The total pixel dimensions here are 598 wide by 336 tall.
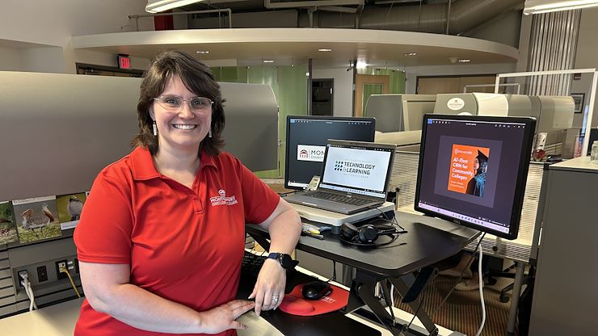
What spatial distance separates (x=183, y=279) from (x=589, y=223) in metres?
1.61

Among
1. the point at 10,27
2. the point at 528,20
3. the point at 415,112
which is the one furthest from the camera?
the point at 528,20

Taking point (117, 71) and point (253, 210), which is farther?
point (117, 71)

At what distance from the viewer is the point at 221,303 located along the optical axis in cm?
113

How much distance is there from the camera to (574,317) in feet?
5.26

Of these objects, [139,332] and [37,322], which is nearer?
[139,332]

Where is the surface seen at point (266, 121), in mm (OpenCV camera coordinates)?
(-155, -221, 1750)

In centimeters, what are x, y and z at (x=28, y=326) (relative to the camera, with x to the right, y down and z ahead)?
(-88, 52, 120)

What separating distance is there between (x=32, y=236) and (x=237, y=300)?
73cm

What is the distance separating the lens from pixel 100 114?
4.07ft

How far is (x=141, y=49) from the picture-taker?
5605mm

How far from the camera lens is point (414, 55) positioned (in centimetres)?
612

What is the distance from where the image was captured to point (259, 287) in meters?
1.11

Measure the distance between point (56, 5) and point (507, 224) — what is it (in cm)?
599

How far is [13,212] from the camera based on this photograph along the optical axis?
120cm

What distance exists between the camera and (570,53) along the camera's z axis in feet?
21.1

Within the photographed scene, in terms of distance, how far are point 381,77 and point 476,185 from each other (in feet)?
21.8

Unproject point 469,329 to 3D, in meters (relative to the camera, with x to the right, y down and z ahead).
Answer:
(1.06, 1.00, 2.28)

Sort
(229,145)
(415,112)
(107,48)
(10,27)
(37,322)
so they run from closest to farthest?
(37,322), (229,145), (415,112), (10,27), (107,48)

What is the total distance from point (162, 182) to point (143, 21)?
6.46 m

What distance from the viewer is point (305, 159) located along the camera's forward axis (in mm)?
1859

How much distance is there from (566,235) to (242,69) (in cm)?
559
